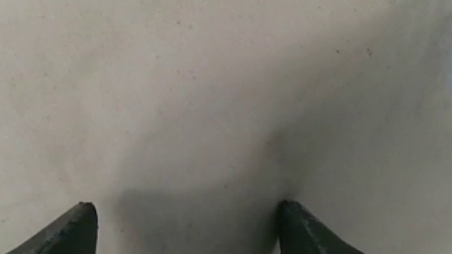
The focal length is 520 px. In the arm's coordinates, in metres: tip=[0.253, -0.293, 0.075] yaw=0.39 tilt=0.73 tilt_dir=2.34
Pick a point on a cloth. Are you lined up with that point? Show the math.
Cloth: pixel (171, 14)
Where the gripper would land if lowered vertically: (188, 212)
Offset right in the picture ≈ -0.004 m
Offset up in the picture ≈ 0.055 m
Picture right, in the arm's axes = (cos(yaw), sin(yaw)) = (cos(0.39), sin(0.39)) = (0.925, 0.380)
Picture up, in the arm's axes = (-sin(yaw), cos(yaw)) = (-0.380, 0.925)
Move = offset right × picture right + offset up × picture up = -0.004 × (0.925, 0.380) + 0.055 × (-0.380, 0.925) = (-0.025, 0.049) m
Goal = tip + move = (0.253, -0.293) + (-0.025, 0.049) = (0.228, -0.244) m
Distance to move = √((-0.025)² + 0.049²) = 0.055 m
Lined up (within 0.02 m)? 0.055 ≥ 0.02, so no
